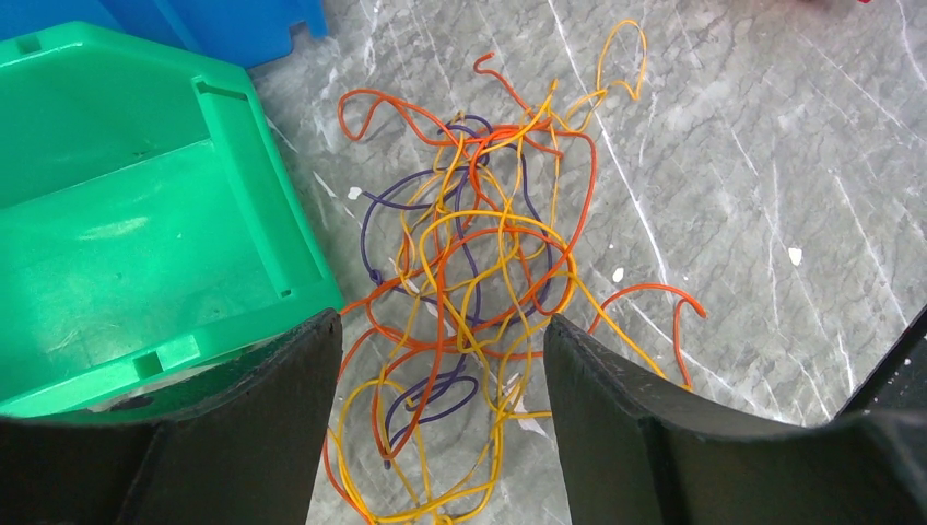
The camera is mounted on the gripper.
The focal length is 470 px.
Sweeping sideways from the photo's centre, which direction gets you to the edge without ever passing the blue plastic bin at (230, 30), right or left? Answer: Right.
After a horizontal flip of this frame, like a selfie preview, where would the green bin at (165, 268) appear: left or right? Answer: Right.
